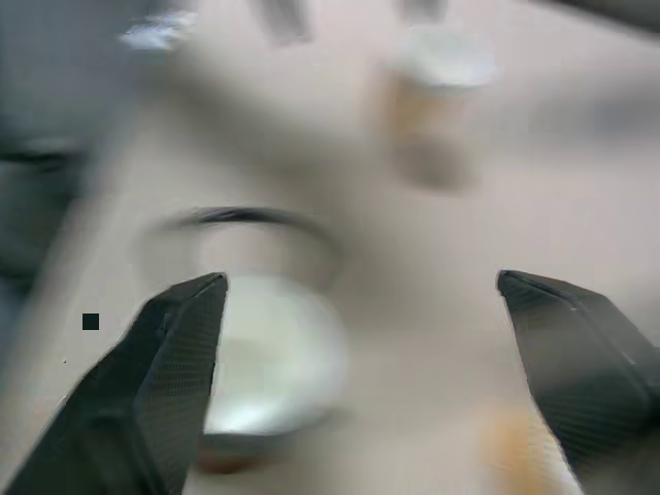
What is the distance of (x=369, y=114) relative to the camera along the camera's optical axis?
1.192 feet

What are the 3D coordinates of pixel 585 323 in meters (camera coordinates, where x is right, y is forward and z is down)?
(0.045, 0.070, 0.013)

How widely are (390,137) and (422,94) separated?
4.5 cm

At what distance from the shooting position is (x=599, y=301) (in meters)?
0.074

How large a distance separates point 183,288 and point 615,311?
0.082m

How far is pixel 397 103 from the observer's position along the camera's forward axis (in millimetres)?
361

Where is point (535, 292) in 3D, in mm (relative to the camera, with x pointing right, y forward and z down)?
(45, 86, 10)

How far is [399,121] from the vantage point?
14.40 inches

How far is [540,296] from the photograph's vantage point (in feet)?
0.274

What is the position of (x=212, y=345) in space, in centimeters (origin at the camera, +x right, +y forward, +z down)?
(-2.5, 8.9, 2.2)

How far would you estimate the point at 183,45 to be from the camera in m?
0.350

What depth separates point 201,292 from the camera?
0.273ft

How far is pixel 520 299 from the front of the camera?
0.305ft

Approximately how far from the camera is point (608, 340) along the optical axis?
0.065m
